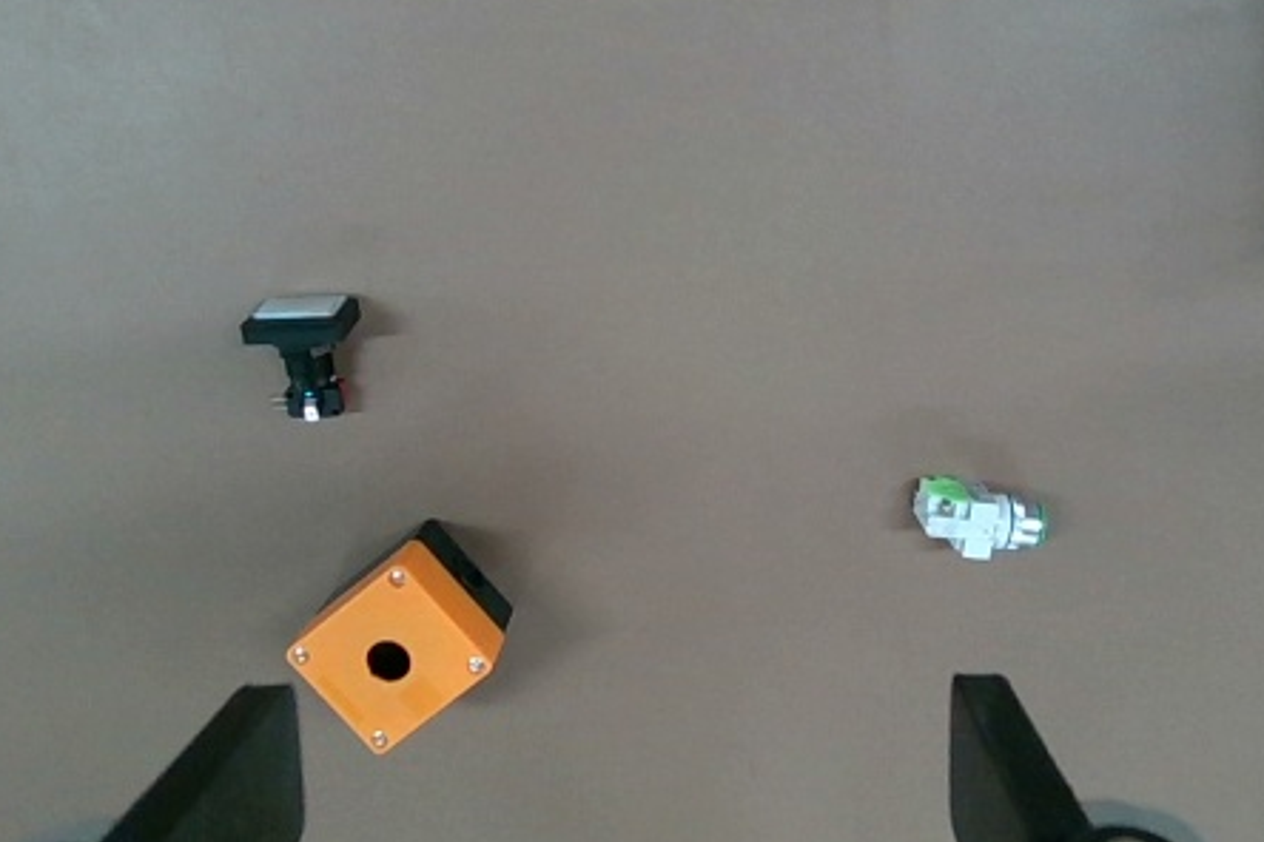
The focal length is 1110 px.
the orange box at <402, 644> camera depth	53.5cm
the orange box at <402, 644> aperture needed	9.4cm
